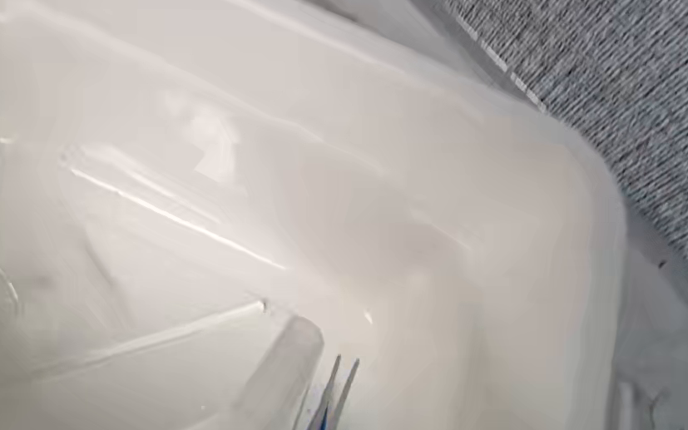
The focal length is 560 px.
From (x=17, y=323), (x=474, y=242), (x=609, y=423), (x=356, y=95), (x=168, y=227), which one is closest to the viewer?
(x=609, y=423)

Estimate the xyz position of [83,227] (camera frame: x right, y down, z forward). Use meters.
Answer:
(-0.160, 0.007, 0.320)

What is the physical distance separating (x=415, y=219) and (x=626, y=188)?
274 mm

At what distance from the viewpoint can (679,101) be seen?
0.43 m

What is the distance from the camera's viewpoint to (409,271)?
0.31 m

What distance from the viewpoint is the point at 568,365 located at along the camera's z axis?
0.626 feet

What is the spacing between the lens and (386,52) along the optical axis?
0.21 metres

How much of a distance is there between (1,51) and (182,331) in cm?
17.2

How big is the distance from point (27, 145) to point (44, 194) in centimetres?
3.3

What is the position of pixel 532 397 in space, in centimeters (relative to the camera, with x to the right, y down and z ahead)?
(6.1, 5.7, 20.1)

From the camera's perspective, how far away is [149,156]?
31.0 cm

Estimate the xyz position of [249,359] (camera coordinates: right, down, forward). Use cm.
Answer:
(-5.7, 7.9, 32.0)

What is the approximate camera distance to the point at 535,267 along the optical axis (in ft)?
0.76

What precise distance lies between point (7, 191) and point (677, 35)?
1.441ft

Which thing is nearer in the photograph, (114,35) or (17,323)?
(114,35)

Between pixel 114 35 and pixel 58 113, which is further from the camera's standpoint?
pixel 58 113

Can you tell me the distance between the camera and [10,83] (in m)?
0.28

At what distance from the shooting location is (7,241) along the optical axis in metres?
0.30

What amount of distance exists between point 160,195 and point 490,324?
0.668 feet

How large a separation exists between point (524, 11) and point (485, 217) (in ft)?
0.88

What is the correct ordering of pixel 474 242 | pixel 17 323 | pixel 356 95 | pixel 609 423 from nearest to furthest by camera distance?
1. pixel 609 423
2. pixel 356 95
3. pixel 474 242
4. pixel 17 323

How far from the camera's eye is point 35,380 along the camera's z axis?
0.926 feet
